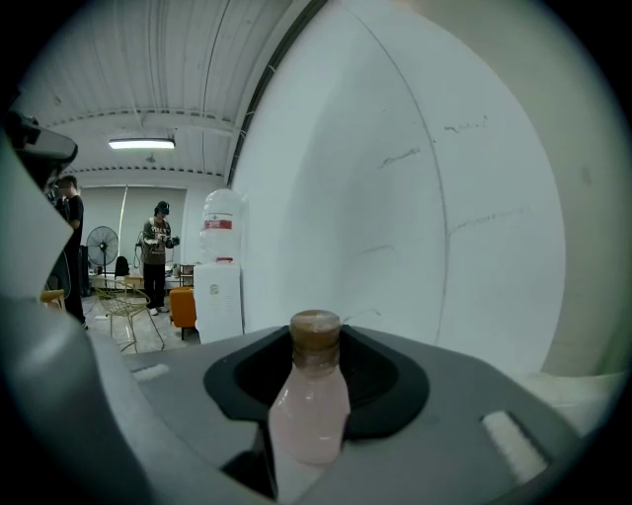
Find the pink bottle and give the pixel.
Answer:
(308,404)

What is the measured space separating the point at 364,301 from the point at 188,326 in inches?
71.49

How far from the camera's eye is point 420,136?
0.114 metres

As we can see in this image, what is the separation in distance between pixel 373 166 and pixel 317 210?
0.399ft

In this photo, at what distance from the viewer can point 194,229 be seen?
266.2 centimetres

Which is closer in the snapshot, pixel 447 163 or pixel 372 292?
pixel 447 163

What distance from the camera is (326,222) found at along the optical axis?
0.776ft

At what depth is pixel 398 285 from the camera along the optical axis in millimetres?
144

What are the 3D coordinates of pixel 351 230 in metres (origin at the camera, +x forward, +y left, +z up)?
(0.197, -0.042, 0.030)

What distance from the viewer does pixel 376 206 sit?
0.540 feet

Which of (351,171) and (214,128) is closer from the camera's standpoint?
(351,171)

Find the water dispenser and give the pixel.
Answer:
(219,295)

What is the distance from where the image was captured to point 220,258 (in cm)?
79.8

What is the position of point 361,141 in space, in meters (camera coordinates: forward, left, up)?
(0.174, -0.058, 0.153)

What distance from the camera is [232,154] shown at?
203.4 centimetres

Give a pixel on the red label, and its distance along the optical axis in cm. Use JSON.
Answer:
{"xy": [219, 226], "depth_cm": 78.1}

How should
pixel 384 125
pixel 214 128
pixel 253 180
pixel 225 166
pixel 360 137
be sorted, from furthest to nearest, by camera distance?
1. pixel 225 166
2. pixel 214 128
3. pixel 253 180
4. pixel 360 137
5. pixel 384 125

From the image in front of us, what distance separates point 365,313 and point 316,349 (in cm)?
9.9

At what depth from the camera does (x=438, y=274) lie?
11.2cm

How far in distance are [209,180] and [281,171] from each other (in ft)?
12.108
